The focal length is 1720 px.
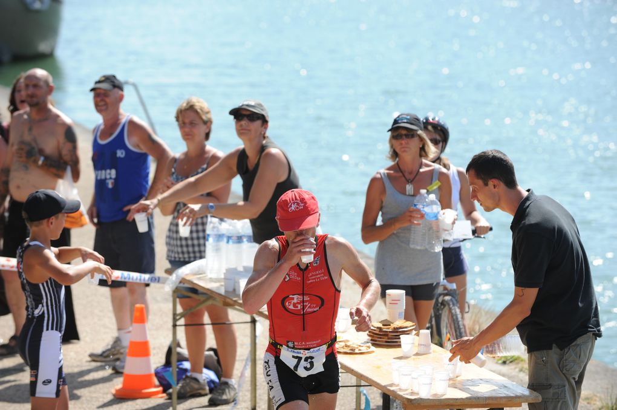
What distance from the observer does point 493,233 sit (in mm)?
34969

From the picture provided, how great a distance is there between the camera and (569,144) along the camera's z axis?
175ft

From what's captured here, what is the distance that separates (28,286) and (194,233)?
3.36m

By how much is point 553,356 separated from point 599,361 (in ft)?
27.6

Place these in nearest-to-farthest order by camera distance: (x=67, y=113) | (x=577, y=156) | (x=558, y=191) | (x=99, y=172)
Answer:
(x=99, y=172), (x=558, y=191), (x=577, y=156), (x=67, y=113)

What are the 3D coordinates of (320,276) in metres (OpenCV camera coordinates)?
(0.06, 0.37, 8.95)

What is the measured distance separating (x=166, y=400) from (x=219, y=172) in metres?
1.90

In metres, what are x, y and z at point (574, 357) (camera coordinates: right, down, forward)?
(1.32, 0.76, 8.55)

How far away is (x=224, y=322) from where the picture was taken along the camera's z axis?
45.4 ft

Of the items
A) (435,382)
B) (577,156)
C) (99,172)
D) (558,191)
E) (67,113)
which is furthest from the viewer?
(67,113)

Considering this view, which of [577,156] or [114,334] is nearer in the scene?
[114,334]

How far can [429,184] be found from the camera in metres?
12.2

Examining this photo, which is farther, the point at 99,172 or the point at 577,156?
the point at 577,156

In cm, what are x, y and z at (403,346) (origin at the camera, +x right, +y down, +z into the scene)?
(53, 78, 955)

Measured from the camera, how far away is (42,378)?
10687 mm

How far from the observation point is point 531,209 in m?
8.41

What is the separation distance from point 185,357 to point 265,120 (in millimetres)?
2934

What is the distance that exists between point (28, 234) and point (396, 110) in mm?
52025

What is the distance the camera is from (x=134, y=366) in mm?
13937

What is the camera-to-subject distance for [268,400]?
11.0m

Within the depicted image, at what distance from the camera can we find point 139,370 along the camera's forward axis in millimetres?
13914

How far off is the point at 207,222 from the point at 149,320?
3802 mm

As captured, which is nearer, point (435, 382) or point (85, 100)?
point (435, 382)
